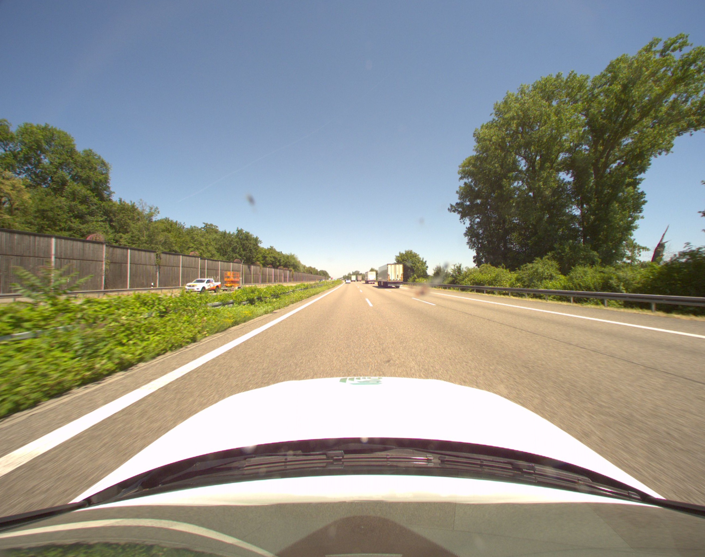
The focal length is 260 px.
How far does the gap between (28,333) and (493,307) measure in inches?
590

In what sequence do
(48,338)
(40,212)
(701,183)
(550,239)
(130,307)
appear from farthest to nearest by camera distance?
(550,239) → (40,212) → (701,183) → (130,307) → (48,338)

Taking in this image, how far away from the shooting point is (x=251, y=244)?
64.1 m

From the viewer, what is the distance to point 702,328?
730 cm

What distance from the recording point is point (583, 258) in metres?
38.4

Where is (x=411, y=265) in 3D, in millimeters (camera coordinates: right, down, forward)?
(14059, -3026, 68424)

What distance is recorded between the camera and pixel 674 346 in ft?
18.1

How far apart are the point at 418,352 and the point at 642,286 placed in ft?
54.4

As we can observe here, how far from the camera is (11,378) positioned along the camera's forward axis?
3.23 m

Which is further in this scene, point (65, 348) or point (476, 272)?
point (476, 272)

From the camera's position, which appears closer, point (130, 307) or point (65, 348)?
point (65, 348)

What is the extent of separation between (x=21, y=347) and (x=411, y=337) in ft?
23.1

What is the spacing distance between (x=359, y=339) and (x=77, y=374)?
494 cm

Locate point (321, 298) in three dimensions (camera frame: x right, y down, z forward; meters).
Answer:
(-2.91, 1.74, 21.26)

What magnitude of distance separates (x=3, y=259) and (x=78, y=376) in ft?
87.7

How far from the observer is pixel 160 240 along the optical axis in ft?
132

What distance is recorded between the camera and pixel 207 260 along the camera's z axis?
47026 mm

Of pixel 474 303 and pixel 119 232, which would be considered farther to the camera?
pixel 119 232

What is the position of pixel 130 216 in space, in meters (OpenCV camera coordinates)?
(-35.78, -9.47, 41.66)

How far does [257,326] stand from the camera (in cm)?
867

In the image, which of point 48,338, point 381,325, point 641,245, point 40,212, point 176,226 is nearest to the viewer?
point 48,338

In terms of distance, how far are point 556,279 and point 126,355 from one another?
2536 cm

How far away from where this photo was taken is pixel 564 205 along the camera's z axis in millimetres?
41646
